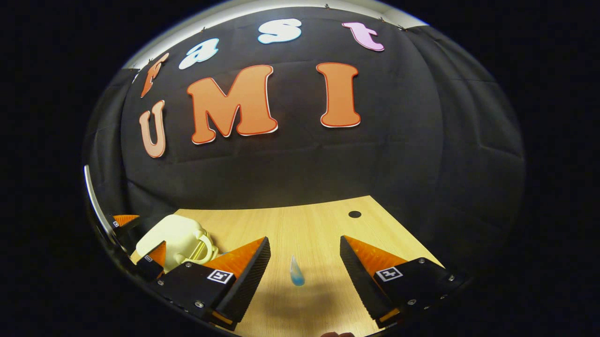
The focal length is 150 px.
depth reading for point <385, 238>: 40.3 centimeters
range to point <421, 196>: 52.6 centimeters
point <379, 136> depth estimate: 55.9 centimeters
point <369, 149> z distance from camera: 58.3 centimeters
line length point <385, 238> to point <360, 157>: 38.1 centimeters
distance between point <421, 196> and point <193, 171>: 105.3 centimeters
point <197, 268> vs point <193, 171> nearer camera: Point <197, 268>
